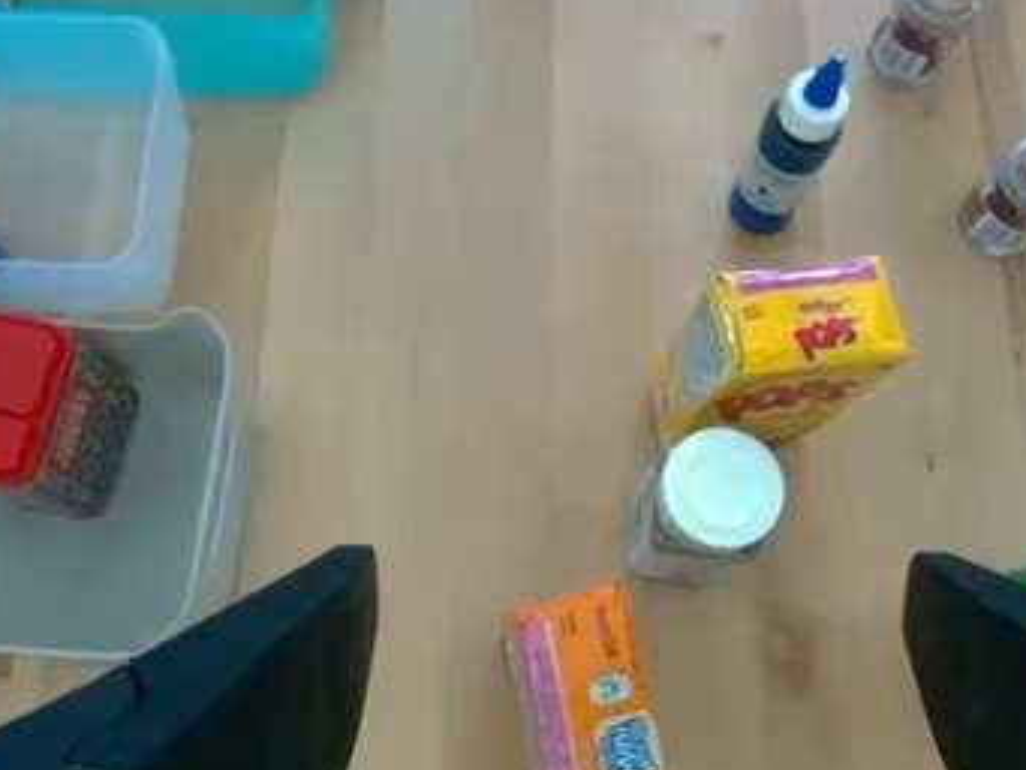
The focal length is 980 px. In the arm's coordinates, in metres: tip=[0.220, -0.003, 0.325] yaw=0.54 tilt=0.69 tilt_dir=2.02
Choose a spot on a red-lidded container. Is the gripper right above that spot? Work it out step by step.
Red-lidded container: pixel (28, 422)
Spot straight below the gripper: (533, 707)
Gap right in the image ~ -0.190 m
Gap up in the image ~ 0.105 m
Image right, in the arm's axes = (cos(yaw), sin(yaw)) = (cos(0.54), sin(0.54)) = (0.858, 0.514)
Image up, in the arm's axes = (-sin(yaw), cos(yaw)) = (-0.514, 0.858)
Move = gap right * image right + gap up * image up = -0.190 * (0.858, 0.514) + 0.105 * (-0.514, 0.858) = (-0.217, -0.008) m
New position = tip + move = (0.220, -0.003) + (-0.217, -0.008) = (0.003, -0.011) m
Length of the move = sqrt((-0.217)**2 + (-0.008)**2) = 0.217 m
Lined up (within 0.02 m)? 0.217 >= 0.02, so no
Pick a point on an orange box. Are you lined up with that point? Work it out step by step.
Orange box: pixel (576, 666)
Spot straight below the gripper: (533, 707)
Gap right in the image ~ 0.014 m
Gap up in the image ~ 0.013 m
Image right, in the arm's axes = (cos(yaw), sin(yaw)) = (cos(0.54), sin(0.54)) = (0.858, 0.514)
Image up, in the arm's axes = (-sin(yaw), cos(yaw)) = (-0.514, 0.858)
Move = gap right * image right + gap up * image up = 0.014 * (0.858, 0.514) + 0.013 * (-0.514, 0.858) = (0.005, 0.018) m
New position = tip + move = (0.220, -0.003) + (0.005, 0.018) = (0.225, 0.015) m
Length of the move = sqrt(0.005**2 + 0.018**2) = 0.019 m
Lined up (within 0.02 m)? 0.019 < 0.02, so yes
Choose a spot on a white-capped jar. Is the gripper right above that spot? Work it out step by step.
White-capped jar: pixel (708, 503)
Spot straight below the gripper: (533, 707)
Gap right in the image ~ 0.064 m
Gap up in the image ~ 0.071 m
Image right, in the arm's axes = (cos(yaw), sin(yaw)) = (cos(0.54), sin(0.54)) = (0.858, 0.514)
Image up, in the arm's axes = (-sin(yaw), cos(yaw)) = (-0.514, 0.858)
Move = gap right * image right + gap up * image up = 0.064 * (0.858, 0.514) + 0.071 * (-0.514, 0.858) = (0.018, 0.094) m
New position = tip + move = (0.220, -0.003) + (0.018, 0.094) = (0.238, 0.091) m
Length of the move = sqrt(0.018**2 + 0.094**2) = 0.096 m
Lined up (within 0.02 m)? 0.096 >= 0.02, so no
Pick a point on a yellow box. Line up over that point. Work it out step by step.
Yellow box: pixel (789, 338)
Spot straight below the gripper: (533, 707)
Gap right in the image ~ 0.092 m
Gap up in the image ~ 0.128 m
Image right, in the arm's axes = (cos(yaw), sin(yaw)) = (cos(0.54), sin(0.54)) = (0.858, 0.514)
Image up, in the arm's axes = (-sin(yaw), cos(yaw)) = (-0.514, 0.858)
Move = gap right * image right + gap up * image up = 0.092 * (0.858, 0.514) + 0.128 * (-0.514, 0.858) = (0.013, 0.157) m
New position = tip + move = (0.220, -0.003) + (0.013, 0.157) = (0.233, 0.154) m
Length of the move = sqrt(0.013**2 + 0.157**2) = 0.158 m
Lined up already (within 0.02 m)? 0.158 >= 0.02, so no
